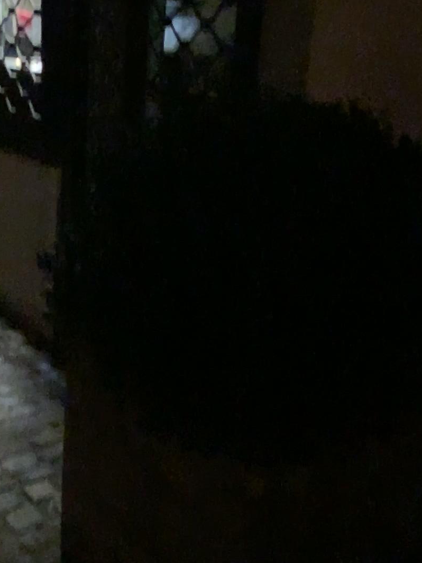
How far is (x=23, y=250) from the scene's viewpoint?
312 cm

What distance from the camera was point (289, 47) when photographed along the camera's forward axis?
2103mm

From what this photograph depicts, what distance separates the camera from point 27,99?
3021 millimetres

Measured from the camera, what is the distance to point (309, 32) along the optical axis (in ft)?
6.75

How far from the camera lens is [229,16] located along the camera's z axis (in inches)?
85.5

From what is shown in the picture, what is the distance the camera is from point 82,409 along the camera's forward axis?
1.69 m

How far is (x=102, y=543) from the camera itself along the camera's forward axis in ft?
5.82

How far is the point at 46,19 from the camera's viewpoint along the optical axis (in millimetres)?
2779
